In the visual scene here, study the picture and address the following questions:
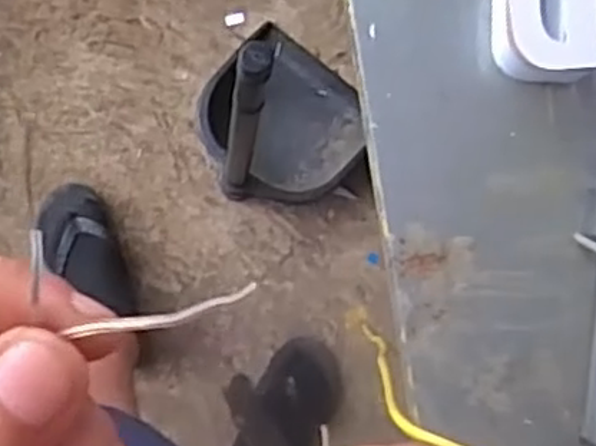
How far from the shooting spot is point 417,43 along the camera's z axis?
1.941ft

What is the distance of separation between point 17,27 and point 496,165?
1.002 meters

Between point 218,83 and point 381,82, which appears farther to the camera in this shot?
point 218,83

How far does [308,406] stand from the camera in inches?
50.38

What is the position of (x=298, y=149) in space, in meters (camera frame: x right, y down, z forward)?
(0.001, -0.106, 1.337)

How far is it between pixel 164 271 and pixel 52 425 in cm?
120.0

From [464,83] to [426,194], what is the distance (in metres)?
0.077

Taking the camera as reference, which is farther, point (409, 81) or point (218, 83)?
point (218, 83)

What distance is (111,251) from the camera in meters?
1.298

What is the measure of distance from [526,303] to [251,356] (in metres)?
0.785

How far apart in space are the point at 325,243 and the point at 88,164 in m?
0.369

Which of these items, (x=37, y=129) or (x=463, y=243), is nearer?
(x=463, y=243)

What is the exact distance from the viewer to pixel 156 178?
1.372 meters

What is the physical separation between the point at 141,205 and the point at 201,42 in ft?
0.850

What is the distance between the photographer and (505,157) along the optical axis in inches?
23.07

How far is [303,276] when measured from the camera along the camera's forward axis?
1.348 meters

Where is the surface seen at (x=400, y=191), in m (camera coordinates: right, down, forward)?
(0.066, -0.020, 0.589)

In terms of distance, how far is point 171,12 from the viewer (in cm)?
139.2

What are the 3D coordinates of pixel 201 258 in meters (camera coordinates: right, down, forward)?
(-0.139, 0.051, 1.363)

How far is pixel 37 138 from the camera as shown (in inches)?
54.22

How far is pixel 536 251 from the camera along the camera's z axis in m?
0.586
